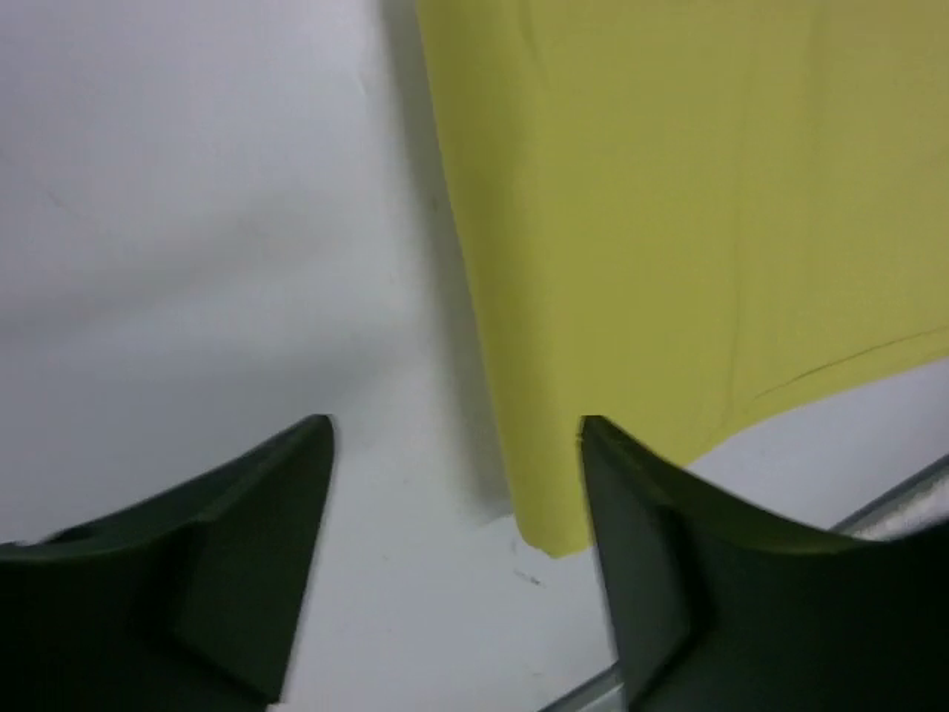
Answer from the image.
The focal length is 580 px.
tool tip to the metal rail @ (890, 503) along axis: 9.5 centimeters
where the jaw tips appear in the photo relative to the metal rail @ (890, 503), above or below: above
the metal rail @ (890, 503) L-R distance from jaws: right: 30.8 centimeters
